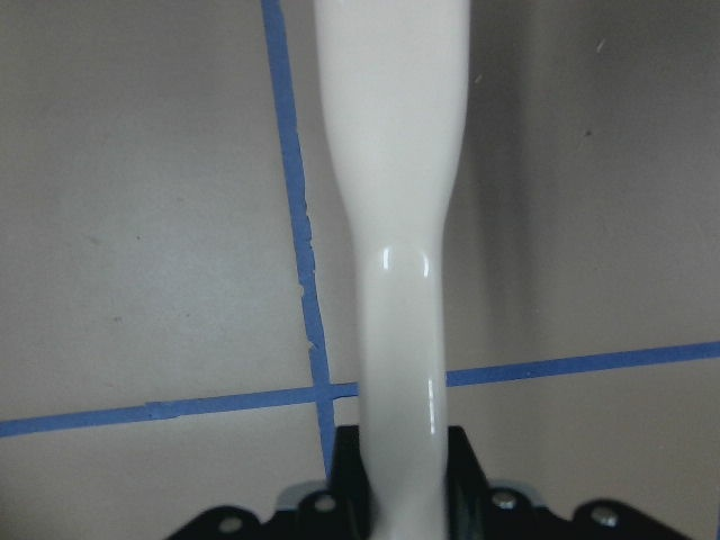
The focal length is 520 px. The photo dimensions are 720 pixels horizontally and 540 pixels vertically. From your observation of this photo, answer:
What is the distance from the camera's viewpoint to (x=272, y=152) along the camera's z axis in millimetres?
267

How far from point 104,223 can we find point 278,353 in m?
0.116

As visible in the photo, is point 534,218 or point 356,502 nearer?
point 356,502

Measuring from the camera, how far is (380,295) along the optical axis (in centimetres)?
13.3

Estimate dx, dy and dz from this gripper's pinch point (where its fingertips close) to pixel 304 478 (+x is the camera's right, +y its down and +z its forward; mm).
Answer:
(-47, 68, 156)

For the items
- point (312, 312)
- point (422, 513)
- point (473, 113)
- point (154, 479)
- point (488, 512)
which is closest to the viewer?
point (488, 512)

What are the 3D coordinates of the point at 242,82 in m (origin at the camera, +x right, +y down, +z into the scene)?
(-0.059, -0.094, 0.259)

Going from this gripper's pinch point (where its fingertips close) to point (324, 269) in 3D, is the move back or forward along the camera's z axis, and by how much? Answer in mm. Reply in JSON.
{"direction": "forward", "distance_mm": 123}

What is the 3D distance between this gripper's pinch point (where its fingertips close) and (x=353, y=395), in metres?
0.143

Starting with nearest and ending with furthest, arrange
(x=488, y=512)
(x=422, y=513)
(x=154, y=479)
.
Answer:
(x=488, y=512)
(x=422, y=513)
(x=154, y=479)

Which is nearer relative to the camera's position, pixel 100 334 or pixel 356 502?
pixel 356 502

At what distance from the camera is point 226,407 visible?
0.994 feet

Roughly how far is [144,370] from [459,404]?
18.2cm

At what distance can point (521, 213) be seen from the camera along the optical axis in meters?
0.279

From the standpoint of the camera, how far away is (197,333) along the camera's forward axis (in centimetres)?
29.1

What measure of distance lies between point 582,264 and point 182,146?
8.72 inches

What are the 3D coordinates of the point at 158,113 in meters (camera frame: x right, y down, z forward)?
(-0.102, -0.079, 0.262)

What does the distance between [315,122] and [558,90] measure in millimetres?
124

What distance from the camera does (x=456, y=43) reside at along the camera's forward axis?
12.6 cm

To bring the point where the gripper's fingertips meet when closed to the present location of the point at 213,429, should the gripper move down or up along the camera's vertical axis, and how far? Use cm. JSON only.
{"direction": "down", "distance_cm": 3.5}

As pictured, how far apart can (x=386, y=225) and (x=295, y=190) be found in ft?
0.490

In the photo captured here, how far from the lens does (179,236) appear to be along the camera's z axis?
27.7 cm

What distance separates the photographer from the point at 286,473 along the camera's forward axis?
1.032 feet

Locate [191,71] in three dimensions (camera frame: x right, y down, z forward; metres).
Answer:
(-0.083, -0.099, 0.257)

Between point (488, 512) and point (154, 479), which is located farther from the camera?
point (154, 479)

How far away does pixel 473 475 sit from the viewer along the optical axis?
0.127m

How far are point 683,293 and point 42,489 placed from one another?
0.394 metres
